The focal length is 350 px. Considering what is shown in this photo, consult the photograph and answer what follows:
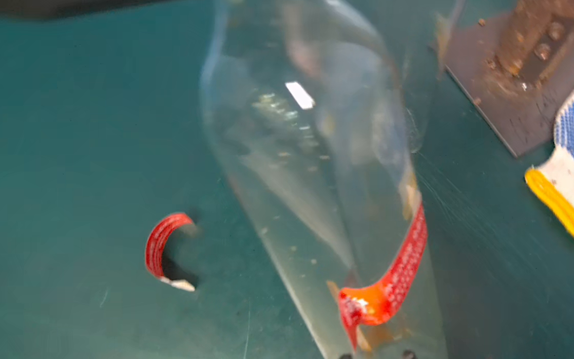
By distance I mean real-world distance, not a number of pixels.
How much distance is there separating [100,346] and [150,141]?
15.6cm

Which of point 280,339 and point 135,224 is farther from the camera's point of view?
point 135,224

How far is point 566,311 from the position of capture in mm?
214

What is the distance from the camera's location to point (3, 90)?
398 millimetres

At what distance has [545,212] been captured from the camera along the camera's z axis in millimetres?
247

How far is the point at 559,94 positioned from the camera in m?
0.282

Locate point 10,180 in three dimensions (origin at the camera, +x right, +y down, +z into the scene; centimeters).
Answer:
(-21.9, 0.1, 34.9)

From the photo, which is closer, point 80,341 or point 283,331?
point 283,331

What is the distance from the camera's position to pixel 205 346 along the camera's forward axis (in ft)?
0.848

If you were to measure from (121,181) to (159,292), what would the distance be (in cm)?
10.0

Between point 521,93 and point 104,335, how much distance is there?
1.275 ft

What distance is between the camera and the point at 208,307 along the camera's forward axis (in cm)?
27.0

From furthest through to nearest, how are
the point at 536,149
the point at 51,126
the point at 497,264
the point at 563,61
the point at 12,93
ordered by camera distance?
the point at 12,93 > the point at 51,126 > the point at 563,61 > the point at 536,149 > the point at 497,264

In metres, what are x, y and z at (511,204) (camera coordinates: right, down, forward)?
(0.188, 0.020, 0.255)

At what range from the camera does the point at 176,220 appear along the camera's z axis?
0.980ft

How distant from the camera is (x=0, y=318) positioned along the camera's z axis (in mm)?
295

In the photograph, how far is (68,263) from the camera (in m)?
0.305

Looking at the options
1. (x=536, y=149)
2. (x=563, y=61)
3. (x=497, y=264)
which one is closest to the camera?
(x=497, y=264)

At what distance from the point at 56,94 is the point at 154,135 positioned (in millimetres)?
109

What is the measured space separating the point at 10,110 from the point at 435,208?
393 millimetres

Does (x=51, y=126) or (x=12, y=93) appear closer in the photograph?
(x=51, y=126)

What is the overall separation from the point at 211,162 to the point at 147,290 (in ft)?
0.344

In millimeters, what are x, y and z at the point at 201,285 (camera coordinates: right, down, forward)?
(-59, 73, 278)
